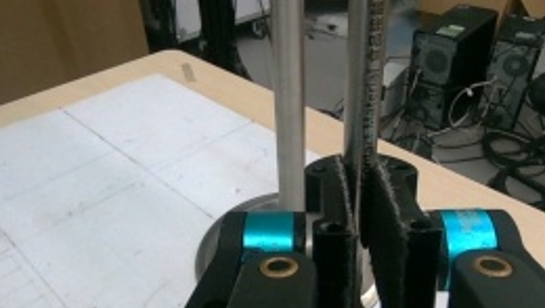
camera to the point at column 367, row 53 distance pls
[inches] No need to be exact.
The depth is 4 inches.

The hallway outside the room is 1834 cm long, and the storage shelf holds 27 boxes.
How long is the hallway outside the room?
1834 cm

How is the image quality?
A bit soft and grainy

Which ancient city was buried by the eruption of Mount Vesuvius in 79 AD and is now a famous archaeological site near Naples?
The city was Pompeii.

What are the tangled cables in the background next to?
They are next to the black computer equipment.

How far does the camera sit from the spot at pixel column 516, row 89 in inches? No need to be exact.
The depth is 62 inches.

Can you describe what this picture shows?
A black gripper with bright blue bands closes around an upright metal rod over a table with a white surface, with computer equipment and cables in the background.

